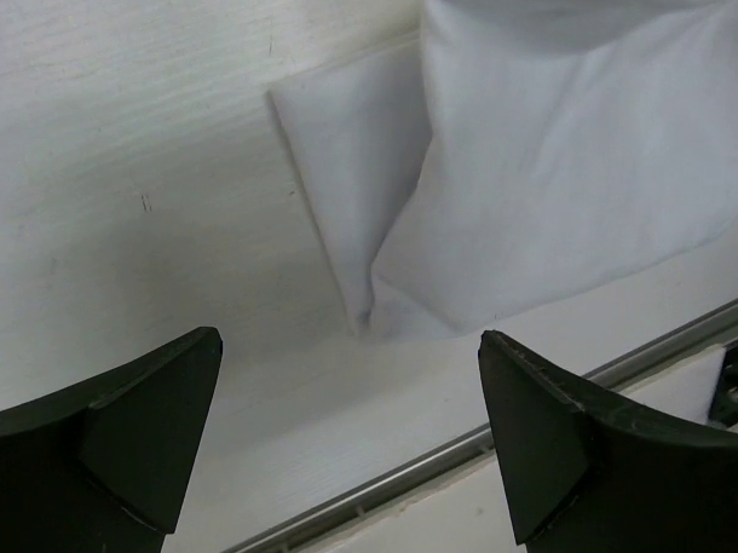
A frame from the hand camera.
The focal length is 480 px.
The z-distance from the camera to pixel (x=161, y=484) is 4.2 in.
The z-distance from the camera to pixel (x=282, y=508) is 10.6 in.
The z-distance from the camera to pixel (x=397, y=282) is 7.7 in.
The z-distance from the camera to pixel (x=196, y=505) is 9.6 in.
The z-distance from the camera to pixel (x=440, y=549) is 13.4 in.
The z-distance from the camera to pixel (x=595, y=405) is 3.3 in.
